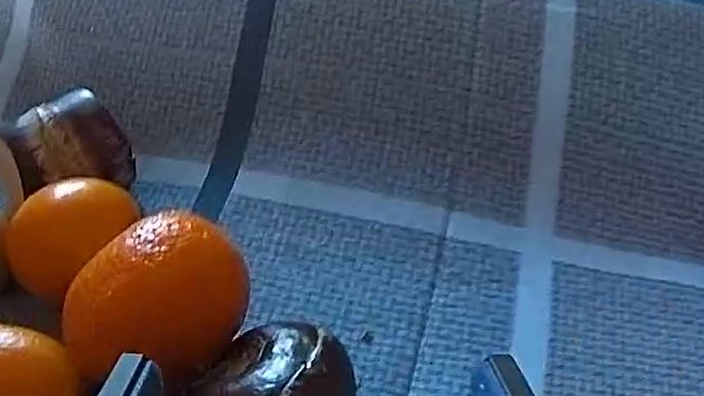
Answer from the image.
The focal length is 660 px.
Which side border of the image, left or right, has less space between it and the smaller orange at (x=73, y=238)?
Answer: left
Ignoring the half of the frame that the cut dark-skinned stub is missing from, which half remains to look at, left or right?
Answer: left
